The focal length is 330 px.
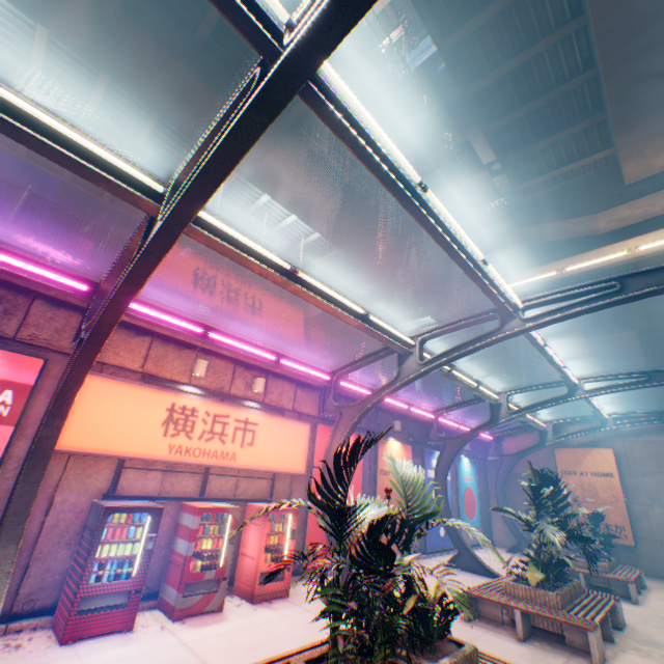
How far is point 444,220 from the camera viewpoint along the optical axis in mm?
16906

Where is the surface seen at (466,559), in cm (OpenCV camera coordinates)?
(528, 895, 1305)

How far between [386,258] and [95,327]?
48.2 ft

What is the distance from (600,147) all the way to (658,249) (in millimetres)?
4731

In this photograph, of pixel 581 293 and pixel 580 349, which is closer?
pixel 581 293

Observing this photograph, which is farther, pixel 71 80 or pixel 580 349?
pixel 580 349

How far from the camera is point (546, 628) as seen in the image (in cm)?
749

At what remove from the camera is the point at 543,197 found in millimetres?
14484

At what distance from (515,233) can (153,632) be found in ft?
58.7

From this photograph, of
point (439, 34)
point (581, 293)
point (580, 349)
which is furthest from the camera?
point (580, 349)

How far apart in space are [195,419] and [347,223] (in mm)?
11090

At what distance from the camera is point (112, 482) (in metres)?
7.22

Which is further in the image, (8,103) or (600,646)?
(600,646)

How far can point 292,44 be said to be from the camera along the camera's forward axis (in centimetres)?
316

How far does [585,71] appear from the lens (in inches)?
414

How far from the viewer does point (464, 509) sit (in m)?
18.1

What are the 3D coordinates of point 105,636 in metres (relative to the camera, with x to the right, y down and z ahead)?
(-3.96, 5.32, 5.80)

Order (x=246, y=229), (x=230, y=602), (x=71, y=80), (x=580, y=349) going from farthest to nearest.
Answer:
1. (x=580, y=349)
2. (x=246, y=229)
3. (x=71, y=80)
4. (x=230, y=602)

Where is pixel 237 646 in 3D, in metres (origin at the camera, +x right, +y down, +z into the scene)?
(-1.68, 5.57, 5.87)

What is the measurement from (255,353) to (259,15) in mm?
7353

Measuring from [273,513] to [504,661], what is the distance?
5.74 meters

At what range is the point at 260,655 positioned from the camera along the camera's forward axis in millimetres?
5684

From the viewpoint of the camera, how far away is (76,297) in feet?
21.9
